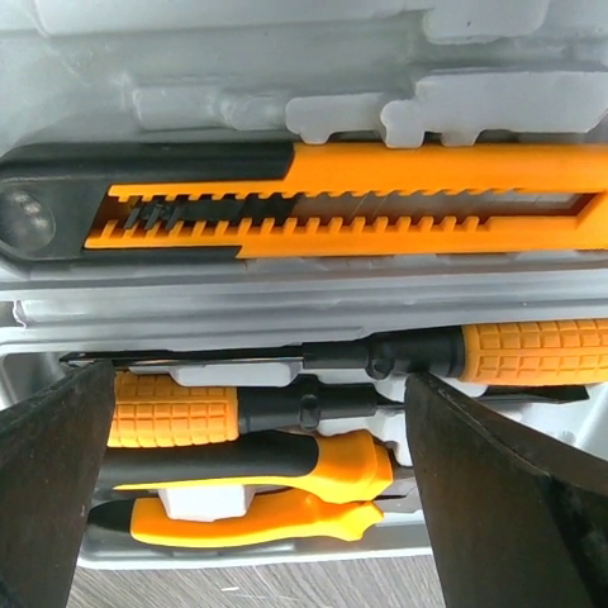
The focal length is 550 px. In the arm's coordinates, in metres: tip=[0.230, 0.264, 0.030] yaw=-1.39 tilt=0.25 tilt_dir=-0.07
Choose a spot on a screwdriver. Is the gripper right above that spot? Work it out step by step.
Screwdriver: at (584, 351)
Spot straight below the gripper: (253, 365)
Offset right in the image ≈ 0.086 m
Offset up in the image ≈ 0.009 m
Image right, in the arm's axes = (cos(yaw), sin(yaw)) = (cos(-1.39), sin(-1.39)) = (0.180, -0.984)
Image up, in the arm's axes = (-sin(yaw), cos(yaw)) = (0.984, 0.180)
Move = offset right × image right + offset up × image up = 0.086 × (0.180, -0.984) + 0.009 × (0.984, 0.180) = (0.024, -0.083) m
Goal = tip + move = (0.230, 0.264) + (0.024, -0.083) = (0.254, 0.181) m
Length of the move = √(0.024² + (-0.083)²) = 0.086 m
Lined up (within 0.02 m)? 0.086 ≥ 0.02, so no
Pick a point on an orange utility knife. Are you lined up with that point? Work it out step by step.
Orange utility knife: at (267, 199)
Spot straight below the gripper: (253, 365)
Offset right in the image ≈ 0.004 m
Offset up in the image ≈ 0.050 m
Image right, in the arm's axes = (cos(yaw), sin(yaw)) = (cos(-1.39), sin(-1.39)) = (0.180, -0.984)
Image up, in the arm's axes = (-sin(yaw), cos(yaw)) = (0.984, 0.180)
Move = offset right × image right + offset up × image up = 0.004 × (0.180, -0.984) + 0.050 × (0.984, 0.180) = (0.050, 0.005) m
Goal = tip + move = (0.230, 0.264) + (0.050, 0.005) = (0.280, 0.269) m
Length of the move = √(0.050² + 0.005²) = 0.050 m
Lined up (within 0.02 m)? 0.050 ≥ 0.02, so no
